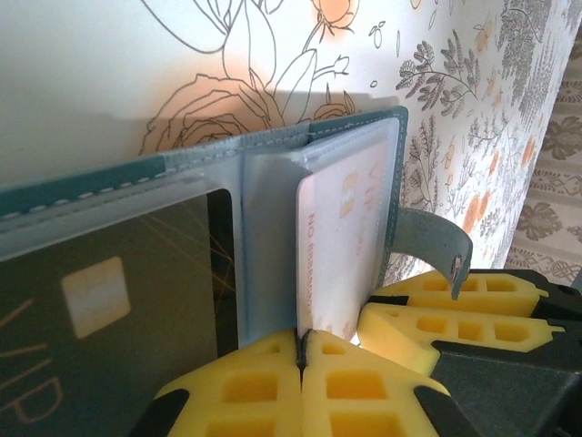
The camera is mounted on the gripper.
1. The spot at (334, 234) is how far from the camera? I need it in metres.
about 0.093 m
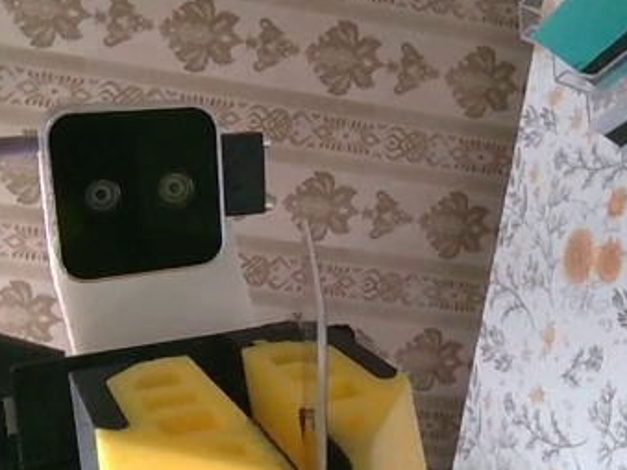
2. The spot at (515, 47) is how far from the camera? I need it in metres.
about 0.701 m
